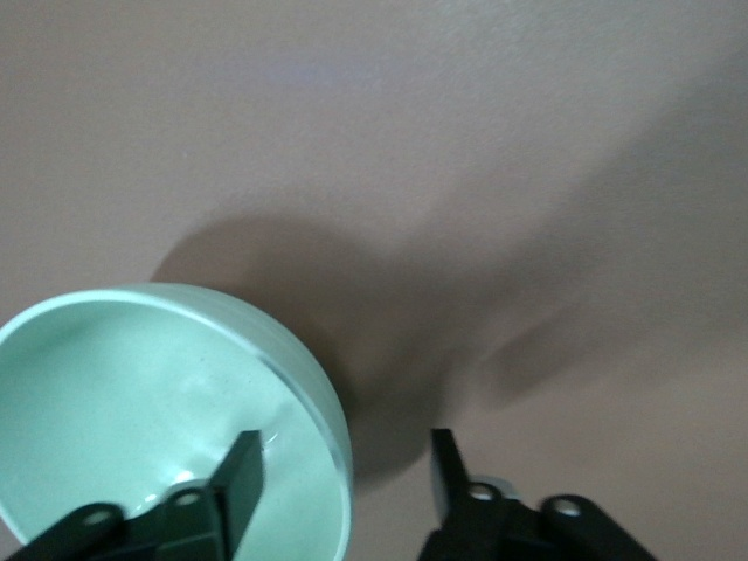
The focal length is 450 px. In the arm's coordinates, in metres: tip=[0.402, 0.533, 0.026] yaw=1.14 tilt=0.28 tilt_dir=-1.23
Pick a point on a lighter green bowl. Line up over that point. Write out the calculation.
Lighter green bowl: pixel (131, 385)
Where the gripper would land: (361, 410)
Offset right in the image ≈ -0.084 m
Offset up in the image ≈ 0.018 m
Image right, in the arm's axes = (cos(yaw), sin(yaw)) = (cos(1.14), sin(1.14)) = (0.418, 0.909)
Image up, in the arm's axes = (-sin(yaw), cos(yaw)) = (-0.909, 0.418)
Move = offset right * image right + offset up * image up = -0.084 * (0.418, 0.909) + 0.018 * (-0.909, 0.418) = (-0.051, -0.069) m
Goal = tip + move = (0.402, 0.533) + (-0.051, -0.069) = (0.351, 0.464) m
Distance to move = sqrt((-0.051)^2 + (-0.069)^2) = 0.086 m
Lined up before the move (within 0.02 m)? 0.086 >= 0.02, so no
